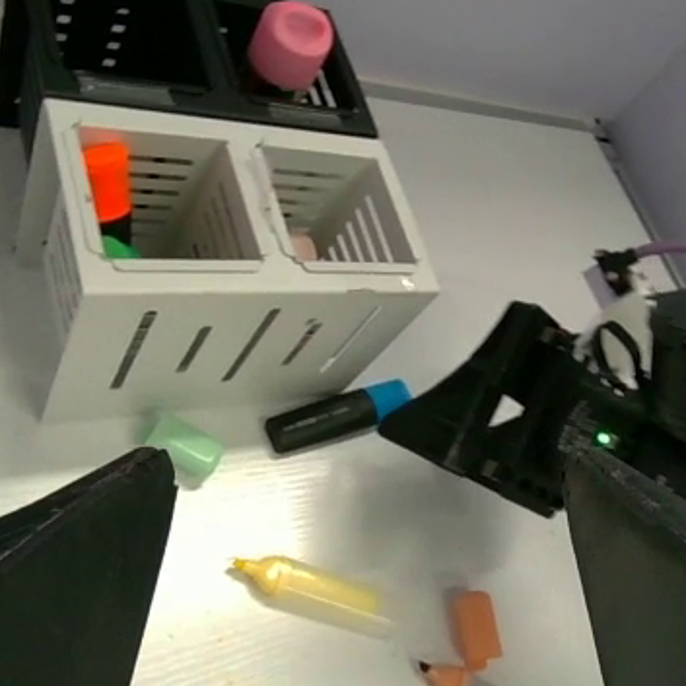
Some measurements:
> How far off is the pink-capped marker seen at [294, 37] from the hand's fingertips?
Options: 0.354 m | 0.203 m | 1.075 m | 0.616 m
0.354 m
> How far must the arm move sideways so the gripper is aligned with the organizer seen at [224, 317]?
Options: right: 0.076 m | left: 0.076 m
left: 0.076 m
> lateral offset of the orange-capped marker seen at [475, 628] from the gripper fingers?
Options: right: 0.054 m | left: 0.054 m
right: 0.054 m
> Report the distance the organizer seen at [224, 317] lies ahead of the fingertips along the gripper's heading.
Options: 0.172 m | 0.265 m | 0.632 m | 0.409 m
0.172 m
> How far to go forward till I'm level with the green cap seen at [193, 453]?
Options: 0.049 m | 0.086 m | 0.263 m | 0.151 m
0.151 m
